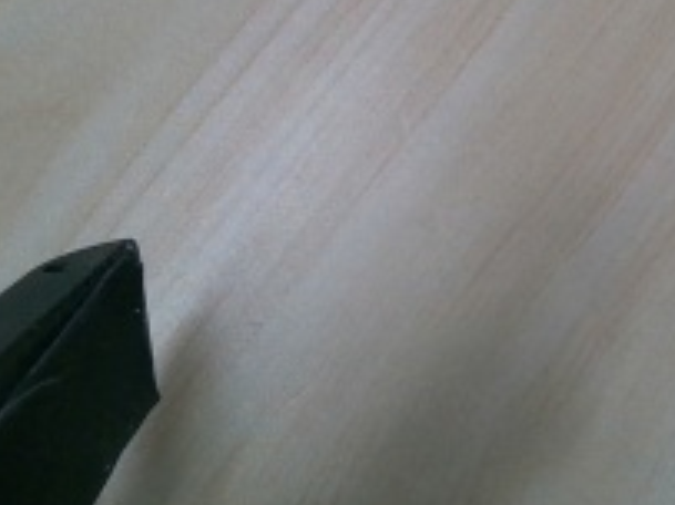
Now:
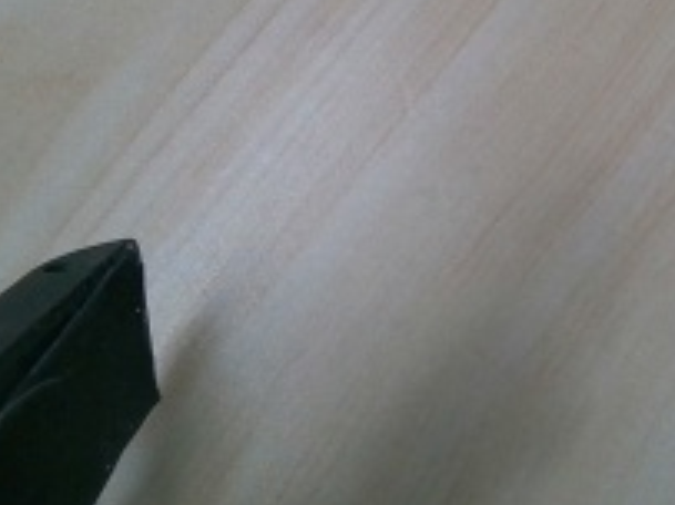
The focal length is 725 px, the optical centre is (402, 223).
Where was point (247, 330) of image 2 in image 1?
[242, 368]
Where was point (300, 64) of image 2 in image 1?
[295, 92]
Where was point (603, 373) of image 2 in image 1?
[607, 408]
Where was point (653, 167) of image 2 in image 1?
[655, 194]
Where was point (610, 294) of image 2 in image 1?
[613, 325]
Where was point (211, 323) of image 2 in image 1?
[205, 361]
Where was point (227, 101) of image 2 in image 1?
[221, 131]
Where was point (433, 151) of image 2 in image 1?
[432, 180]
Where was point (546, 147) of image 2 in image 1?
[547, 175]
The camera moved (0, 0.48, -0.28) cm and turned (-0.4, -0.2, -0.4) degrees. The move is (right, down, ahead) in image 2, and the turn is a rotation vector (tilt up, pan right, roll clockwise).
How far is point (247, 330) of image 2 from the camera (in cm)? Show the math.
In image 1: (242, 368)
Lens distortion: small
Without the rotation = (242, 368) rotated by (0.4, 0.2, 0.4) degrees = (244, 362)
Disparity in y = 362 - 330 = 32 px
Pixels from centre = 362 - 223 = 139 px
Depth = (focal length · move down - pixels from centre · move ahead) / disparity = (725 · 0.48 - 139 · (-0.28)) / 32 = (348 - (-38.92)) / 32 = 386.92 / 32 = 12.1 cm
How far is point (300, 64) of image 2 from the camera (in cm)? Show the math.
In image 1: (295, 92)
Lens distortion: small
Without the rotation = (295, 92) rotated by (0.4, 0.2, 0.4) degrees = (298, 86)
Disparity in y = 86 - 64 = 22 px
Pixels from centre = 86 - 223 = -137 px
Depth = (focal length · move down - pixels from centre · move ahead) / disparity = (725 · 0.48 - (-137) · (-0.28)) / 22 = (348 - 38.36) / 22 = 309.64 / 22 = 14.1 cm
